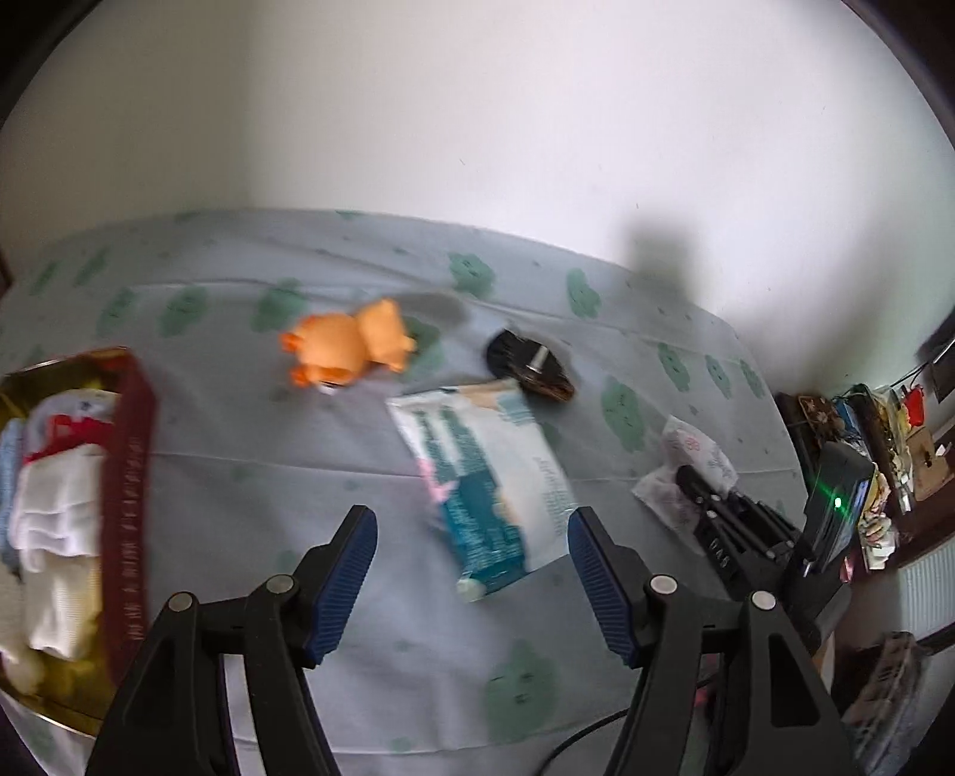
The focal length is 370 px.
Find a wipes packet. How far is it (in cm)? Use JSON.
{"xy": [499, 486], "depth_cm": 20.3}
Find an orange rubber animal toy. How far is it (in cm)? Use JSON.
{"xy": [336, 346], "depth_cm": 21.8}
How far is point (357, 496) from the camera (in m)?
0.209
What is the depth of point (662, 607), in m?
0.062
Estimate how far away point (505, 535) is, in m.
0.188
